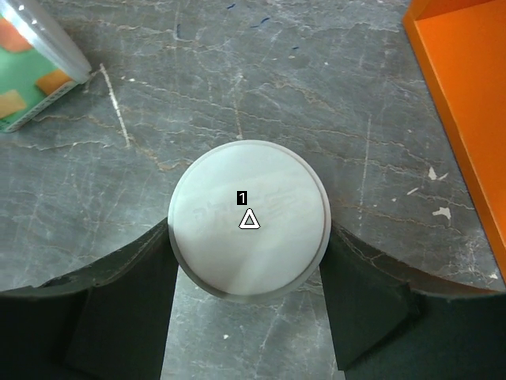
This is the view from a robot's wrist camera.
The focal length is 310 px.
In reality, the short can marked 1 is 6 cm wide.
